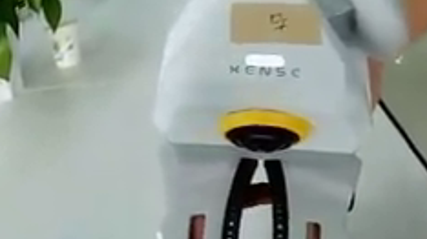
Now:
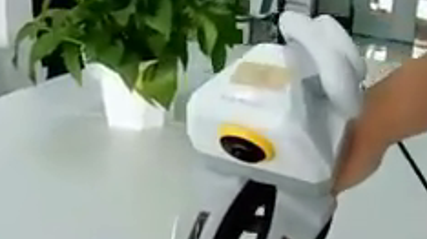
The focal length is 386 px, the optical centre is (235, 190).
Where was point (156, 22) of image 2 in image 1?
out of view
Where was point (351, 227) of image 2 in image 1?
hidden
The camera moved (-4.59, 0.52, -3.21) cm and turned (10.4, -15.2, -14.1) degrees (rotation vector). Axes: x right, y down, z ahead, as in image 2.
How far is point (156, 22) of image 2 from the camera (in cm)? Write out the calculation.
Match in image 1: out of view, so can't triangulate
Depth ≈ 49.1 cm
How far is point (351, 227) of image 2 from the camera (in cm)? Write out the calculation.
Match in image 1: hidden, so can't triangulate
Depth ≈ 41.7 cm
